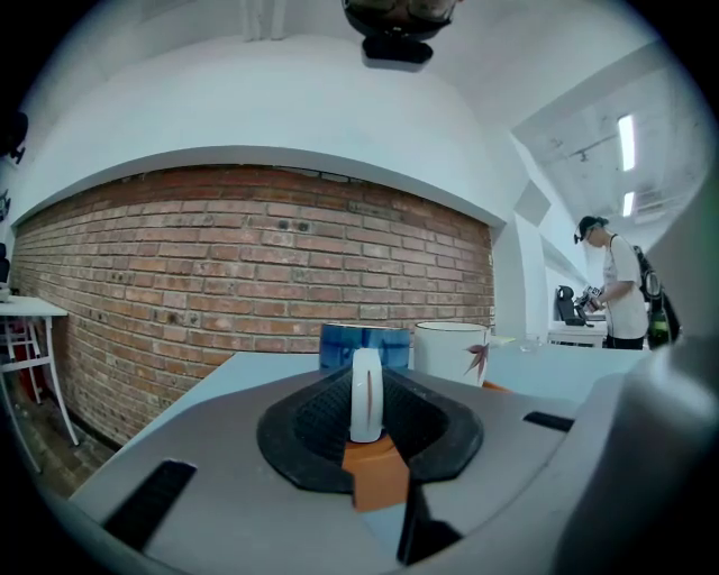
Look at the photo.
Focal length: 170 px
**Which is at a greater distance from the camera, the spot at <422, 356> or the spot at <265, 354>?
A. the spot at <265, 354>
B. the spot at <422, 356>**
A. the spot at <265, 354>

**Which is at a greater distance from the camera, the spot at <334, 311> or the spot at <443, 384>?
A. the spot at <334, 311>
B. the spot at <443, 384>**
A. the spot at <334, 311>

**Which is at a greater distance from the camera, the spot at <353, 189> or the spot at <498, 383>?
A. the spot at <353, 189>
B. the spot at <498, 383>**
A. the spot at <353, 189>

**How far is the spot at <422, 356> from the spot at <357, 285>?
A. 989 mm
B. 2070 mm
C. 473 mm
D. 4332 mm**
C. 473 mm

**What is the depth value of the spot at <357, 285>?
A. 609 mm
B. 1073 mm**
A. 609 mm

